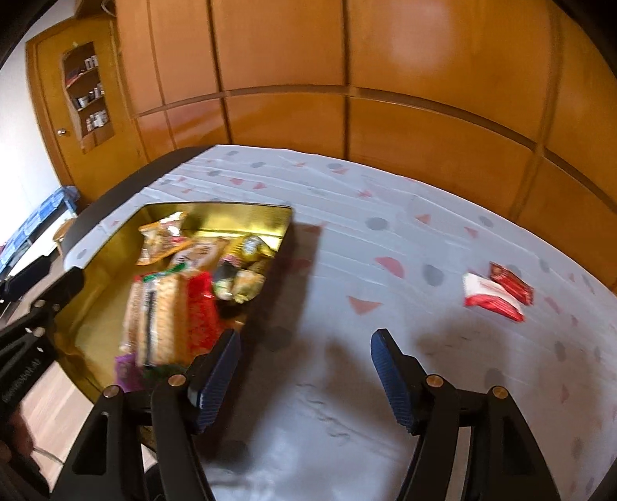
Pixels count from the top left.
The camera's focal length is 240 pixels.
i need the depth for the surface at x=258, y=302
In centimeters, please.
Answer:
Maybe 20.0 centimetres.
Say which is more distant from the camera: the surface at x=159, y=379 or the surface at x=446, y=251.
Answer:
The surface at x=446, y=251, I'd say.
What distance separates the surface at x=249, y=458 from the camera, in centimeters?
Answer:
About 13.1 centimetres from the camera.
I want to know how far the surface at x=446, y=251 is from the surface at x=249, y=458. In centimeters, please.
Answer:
Roughly 31.9 centimetres.
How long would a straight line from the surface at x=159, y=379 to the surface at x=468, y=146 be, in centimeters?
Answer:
Roughly 54.5 centimetres in a straight line.
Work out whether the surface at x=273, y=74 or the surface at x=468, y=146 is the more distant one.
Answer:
The surface at x=273, y=74, it's more distant.
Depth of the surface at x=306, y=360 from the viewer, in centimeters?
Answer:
It's about 19.4 centimetres away.
